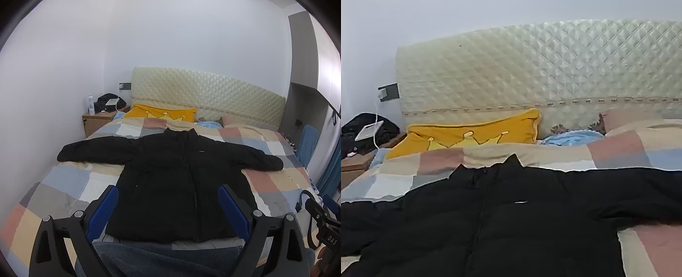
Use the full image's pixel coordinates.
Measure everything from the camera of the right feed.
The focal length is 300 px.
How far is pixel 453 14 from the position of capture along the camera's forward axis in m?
1.40

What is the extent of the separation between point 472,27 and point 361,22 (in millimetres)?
700

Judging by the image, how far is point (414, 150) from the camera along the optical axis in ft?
3.90

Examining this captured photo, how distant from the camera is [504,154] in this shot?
3.426ft

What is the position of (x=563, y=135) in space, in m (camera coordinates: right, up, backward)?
(0.208, 0.013, -1.217)

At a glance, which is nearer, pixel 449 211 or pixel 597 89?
pixel 449 211

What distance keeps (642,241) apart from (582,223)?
136 mm

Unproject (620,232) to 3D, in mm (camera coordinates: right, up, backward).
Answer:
(235, -199, -600)

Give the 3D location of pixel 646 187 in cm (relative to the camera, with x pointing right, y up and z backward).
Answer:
(30.9, -10.6, -63.9)

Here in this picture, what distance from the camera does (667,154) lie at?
893 mm

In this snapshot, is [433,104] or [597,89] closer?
[597,89]

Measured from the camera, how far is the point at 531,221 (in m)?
0.61

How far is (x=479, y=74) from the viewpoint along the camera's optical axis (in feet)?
4.44

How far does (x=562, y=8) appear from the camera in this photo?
4.190 feet

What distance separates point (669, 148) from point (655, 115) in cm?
31.3

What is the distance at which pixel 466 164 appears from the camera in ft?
3.41

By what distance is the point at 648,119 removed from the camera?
3.607 feet

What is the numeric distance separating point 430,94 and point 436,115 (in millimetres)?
110

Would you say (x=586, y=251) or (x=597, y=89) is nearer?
(x=586, y=251)

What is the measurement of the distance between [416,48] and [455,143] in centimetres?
57.6

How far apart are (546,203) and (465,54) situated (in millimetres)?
908

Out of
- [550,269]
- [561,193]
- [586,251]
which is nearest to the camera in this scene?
[550,269]

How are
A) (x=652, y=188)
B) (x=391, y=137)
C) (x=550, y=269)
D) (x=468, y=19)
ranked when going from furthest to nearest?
(x=391, y=137) > (x=468, y=19) > (x=652, y=188) > (x=550, y=269)
